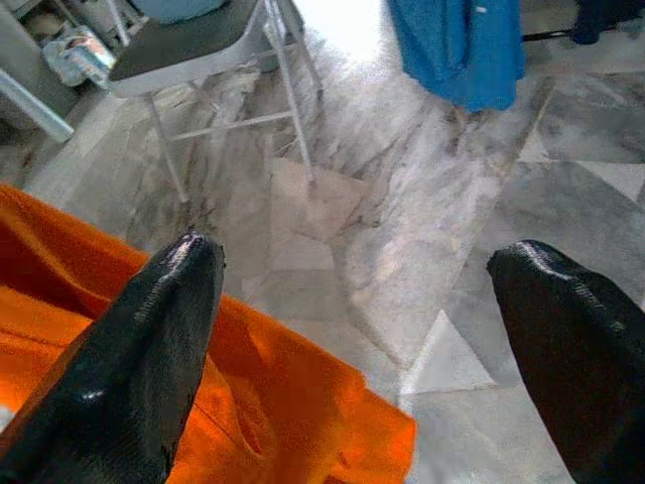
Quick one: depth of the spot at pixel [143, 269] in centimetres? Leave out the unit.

7.7

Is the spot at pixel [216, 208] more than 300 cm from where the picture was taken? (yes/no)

no

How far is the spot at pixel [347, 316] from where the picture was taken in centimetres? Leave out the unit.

87.5

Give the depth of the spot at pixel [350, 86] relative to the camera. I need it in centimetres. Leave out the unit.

128.5

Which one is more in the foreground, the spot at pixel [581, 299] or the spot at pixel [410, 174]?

spot at pixel [581, 299]

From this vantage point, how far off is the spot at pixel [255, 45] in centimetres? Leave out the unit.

88.5

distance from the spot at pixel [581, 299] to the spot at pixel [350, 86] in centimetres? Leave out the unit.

131.1

